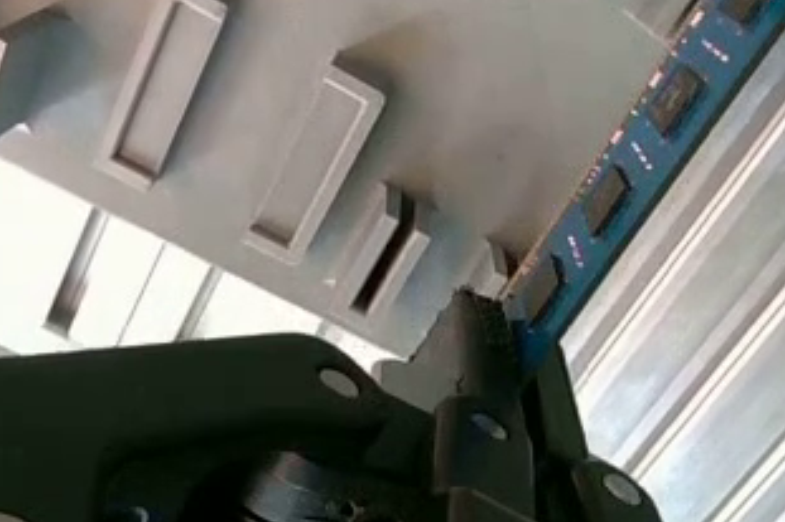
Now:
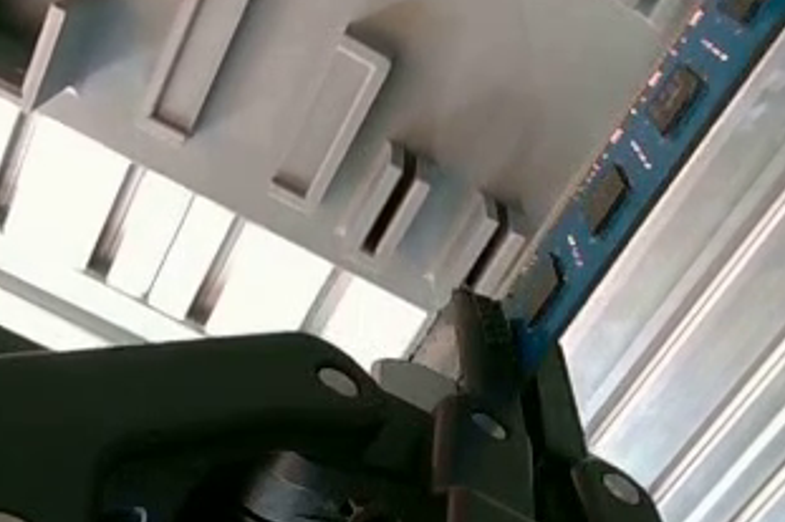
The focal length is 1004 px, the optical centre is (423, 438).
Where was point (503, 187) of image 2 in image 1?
[511, 232]
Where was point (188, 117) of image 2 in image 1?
[154, 158]
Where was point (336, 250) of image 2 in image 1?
[325, 306]
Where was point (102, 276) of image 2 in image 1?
[63, 329]
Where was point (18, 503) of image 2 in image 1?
on the gripper
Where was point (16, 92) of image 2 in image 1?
out of view
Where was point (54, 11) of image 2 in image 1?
out of view
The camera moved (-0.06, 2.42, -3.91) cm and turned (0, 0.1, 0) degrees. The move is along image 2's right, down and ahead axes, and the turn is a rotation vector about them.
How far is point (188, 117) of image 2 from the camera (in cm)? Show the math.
Match in image 1: (154, 158)
Lens distortion: small
Without the rotation = (154, 158) rotated by (0, -0.1, 0) degrees = (152, 158)
Parallax in y = 158 - 117 = 41 px
Pixels from centre = 158 - 438 = -280 px
Depth = (focal length * move down - pixels from centre * move ahead) / parallax = (1004 * 2.42 - (-280) * (-3.91)) / 41 = (2429.68 - 1094.8) / 41 = 1334.88 / 41 = 32.6 cm
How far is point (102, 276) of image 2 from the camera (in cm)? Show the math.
Match in image 1: (63, 329)
Lens distortion: small
Without the rotation = (63, 329) rotated by (0, -0.1, 0) degrees = (61, 329)
Parallax in y = 329 - 276 = 53 px
Pixels from centre = 329 - 438 = -109 px
Depth = (focal length * move down - pixels from centre * move ahead) / parallax = (1004 * 2.42 - (-109) * (-3.91)) / 53 = (2429.68 - 426.19) / 53 = 2003.49 / 53 = 37.8 cm
